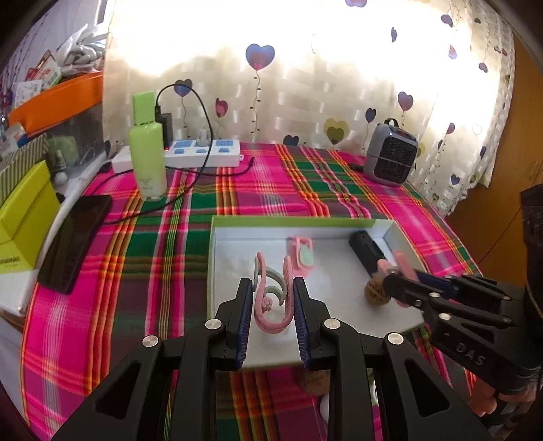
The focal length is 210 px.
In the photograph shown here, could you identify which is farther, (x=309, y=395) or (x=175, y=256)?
(x=175, y=256)

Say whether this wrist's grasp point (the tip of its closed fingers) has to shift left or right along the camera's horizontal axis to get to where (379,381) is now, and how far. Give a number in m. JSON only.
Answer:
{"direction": "right", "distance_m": 0.040}

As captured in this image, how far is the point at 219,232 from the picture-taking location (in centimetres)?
22.4

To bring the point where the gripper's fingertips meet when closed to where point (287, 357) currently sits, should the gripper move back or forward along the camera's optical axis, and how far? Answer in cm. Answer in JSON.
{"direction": "forward", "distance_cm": 2.2}

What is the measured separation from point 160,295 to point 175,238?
0.243ft

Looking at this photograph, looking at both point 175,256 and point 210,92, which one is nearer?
point 175,256

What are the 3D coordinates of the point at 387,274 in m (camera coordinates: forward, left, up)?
(0.149, -0.095, -0.036)

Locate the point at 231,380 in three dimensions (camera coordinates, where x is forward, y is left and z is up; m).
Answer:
(0.133, 0.031, -0.118)

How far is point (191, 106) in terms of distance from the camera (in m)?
0.410

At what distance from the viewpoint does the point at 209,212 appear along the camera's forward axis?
264mm

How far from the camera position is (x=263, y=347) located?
157 mm

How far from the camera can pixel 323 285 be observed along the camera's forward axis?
0.210 m

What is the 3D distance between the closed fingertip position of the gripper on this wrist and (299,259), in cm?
8.2

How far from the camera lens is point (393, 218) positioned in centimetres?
32.2

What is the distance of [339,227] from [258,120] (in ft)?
1.131

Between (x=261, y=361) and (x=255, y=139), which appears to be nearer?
(x=261, y=361)

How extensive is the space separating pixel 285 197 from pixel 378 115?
1.371ft

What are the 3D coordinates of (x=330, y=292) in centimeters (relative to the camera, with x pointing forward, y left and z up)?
(20.6, -6.2, -6.4)

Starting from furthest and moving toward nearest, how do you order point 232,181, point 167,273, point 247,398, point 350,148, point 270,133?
point 350,148 → point 270,133 → point 232,181 → point 167,273 → point 247,398

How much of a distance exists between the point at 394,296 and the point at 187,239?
0.711 ft

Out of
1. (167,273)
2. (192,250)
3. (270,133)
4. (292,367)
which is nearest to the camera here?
(292,367)

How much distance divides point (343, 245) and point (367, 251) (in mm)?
35

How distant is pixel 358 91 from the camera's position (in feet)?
1.386

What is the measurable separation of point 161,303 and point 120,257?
80 mm

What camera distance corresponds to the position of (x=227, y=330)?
0.232ft

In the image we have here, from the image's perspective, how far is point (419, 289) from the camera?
0.382 feet

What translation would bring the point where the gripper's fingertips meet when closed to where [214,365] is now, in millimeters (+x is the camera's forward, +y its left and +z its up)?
(-68, 20, -14)
